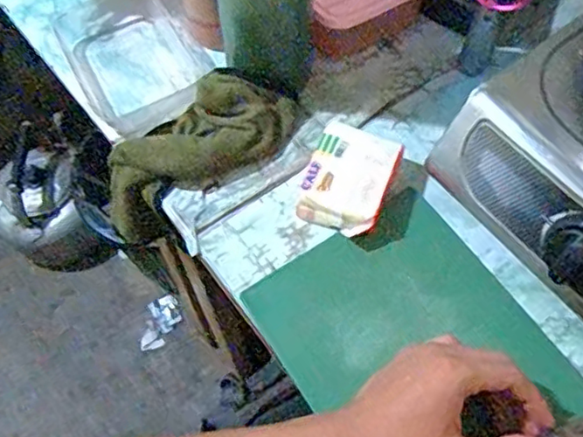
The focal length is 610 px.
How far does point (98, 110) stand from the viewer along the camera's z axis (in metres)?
0.581

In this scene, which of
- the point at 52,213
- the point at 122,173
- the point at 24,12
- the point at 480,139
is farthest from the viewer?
the point at 52,213

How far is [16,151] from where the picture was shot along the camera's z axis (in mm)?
1202

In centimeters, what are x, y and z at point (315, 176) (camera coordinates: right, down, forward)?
(2.2, -3.7, 53.9)

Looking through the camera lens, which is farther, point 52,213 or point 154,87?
point 52,213

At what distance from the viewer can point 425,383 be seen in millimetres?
413

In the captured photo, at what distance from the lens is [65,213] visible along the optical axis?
1.251m

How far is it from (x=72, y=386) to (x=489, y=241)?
1003 mm

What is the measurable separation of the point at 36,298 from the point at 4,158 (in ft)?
0.985

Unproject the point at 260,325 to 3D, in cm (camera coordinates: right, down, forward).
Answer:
(-2.5, 8.8, 51.8)

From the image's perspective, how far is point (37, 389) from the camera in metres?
1.258

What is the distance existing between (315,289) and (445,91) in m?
0.253

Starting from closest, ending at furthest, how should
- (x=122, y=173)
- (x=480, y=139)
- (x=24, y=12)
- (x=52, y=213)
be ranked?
(x=480, y=139) < (x=122, y=173) < (x=24, y=12) < (x=52, y=213)

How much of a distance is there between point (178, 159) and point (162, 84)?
102mm

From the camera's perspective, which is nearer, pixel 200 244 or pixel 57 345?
pixel 200 244

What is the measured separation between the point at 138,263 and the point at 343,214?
2.920 ft

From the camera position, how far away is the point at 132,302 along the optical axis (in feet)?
4.320

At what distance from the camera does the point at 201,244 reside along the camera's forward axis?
54.6 centimetres

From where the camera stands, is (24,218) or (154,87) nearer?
(154,87)

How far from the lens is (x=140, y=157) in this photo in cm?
57.0

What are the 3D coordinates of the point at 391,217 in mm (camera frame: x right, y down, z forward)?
(89, -2, 546)

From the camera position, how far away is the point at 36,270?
129.2cm

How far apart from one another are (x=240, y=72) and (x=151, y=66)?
0.372 ft
